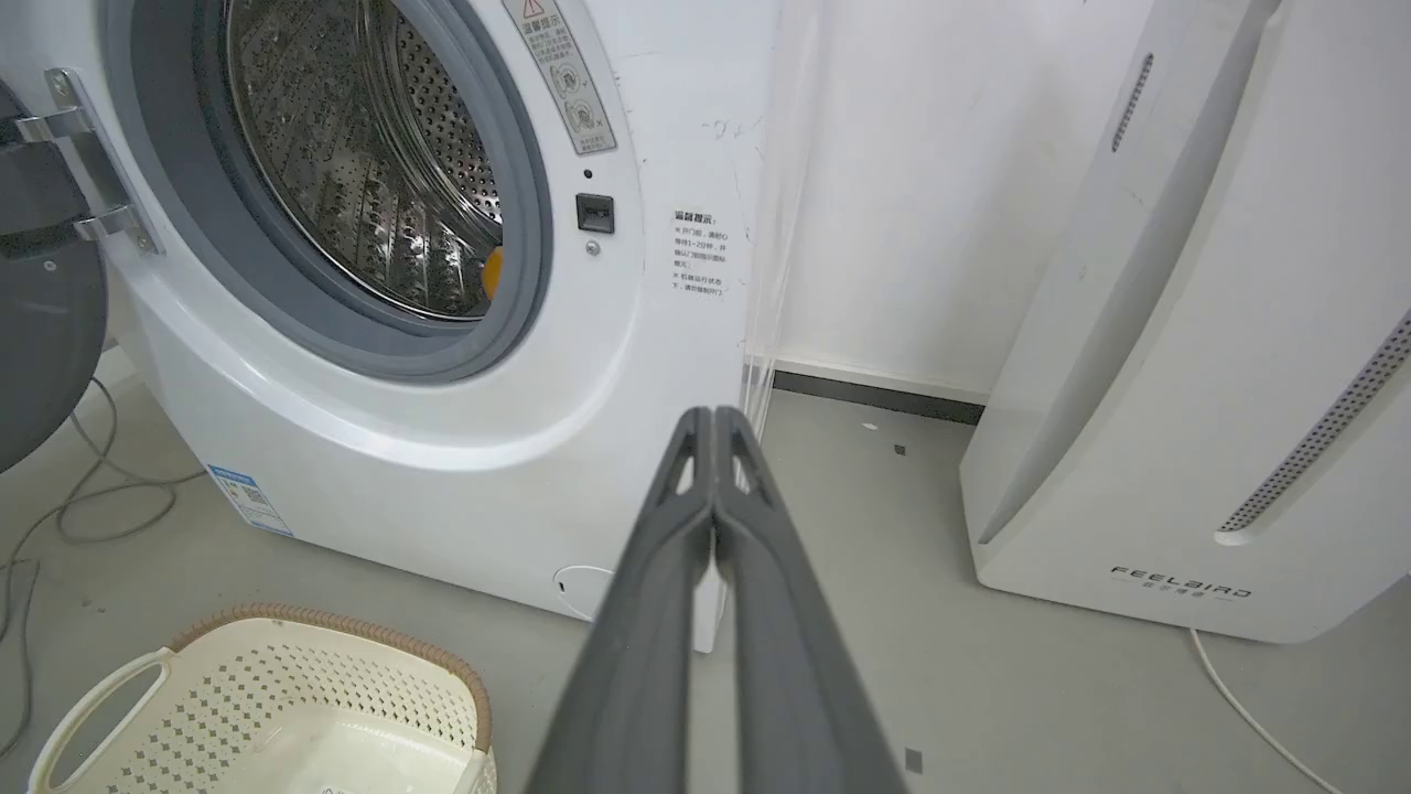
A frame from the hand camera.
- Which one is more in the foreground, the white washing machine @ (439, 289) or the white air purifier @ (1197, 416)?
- the white air purifier
